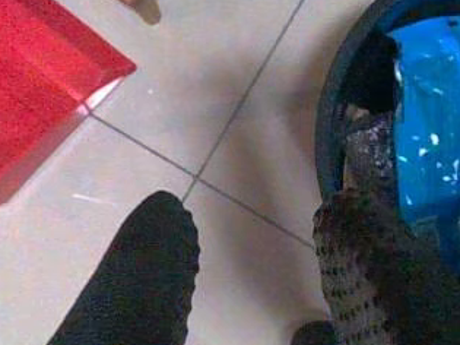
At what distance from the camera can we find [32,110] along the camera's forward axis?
2.220 feet

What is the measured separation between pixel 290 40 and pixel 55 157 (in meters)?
0.297

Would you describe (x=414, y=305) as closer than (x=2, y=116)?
Yes

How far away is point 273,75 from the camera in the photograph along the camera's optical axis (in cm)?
65.3

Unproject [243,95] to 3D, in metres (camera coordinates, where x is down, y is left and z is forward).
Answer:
(-0.083, -0.014, 0.660)

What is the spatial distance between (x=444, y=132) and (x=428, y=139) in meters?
0.013

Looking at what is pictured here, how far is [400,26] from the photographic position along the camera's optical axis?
441mm

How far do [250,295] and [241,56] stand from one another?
26.1cm

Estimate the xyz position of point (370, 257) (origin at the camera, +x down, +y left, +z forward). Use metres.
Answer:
(0.011, -0.018, 0.077)

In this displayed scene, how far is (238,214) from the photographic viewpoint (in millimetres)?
650

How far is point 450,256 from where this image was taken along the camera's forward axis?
19.44 inches

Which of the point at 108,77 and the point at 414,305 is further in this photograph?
the point at 108,77

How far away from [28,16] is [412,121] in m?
0.455

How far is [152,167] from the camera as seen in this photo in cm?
67.0

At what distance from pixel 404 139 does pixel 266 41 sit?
25.2 centimetres

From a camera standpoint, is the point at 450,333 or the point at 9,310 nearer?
the point at 450,333

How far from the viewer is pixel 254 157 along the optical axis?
0.651 m

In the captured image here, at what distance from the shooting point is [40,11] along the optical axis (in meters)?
0.678

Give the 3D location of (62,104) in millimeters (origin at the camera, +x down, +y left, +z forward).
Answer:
(-77, 192, 676)

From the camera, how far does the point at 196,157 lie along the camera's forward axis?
66.6cm

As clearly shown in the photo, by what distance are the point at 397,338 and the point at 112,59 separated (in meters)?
0.644
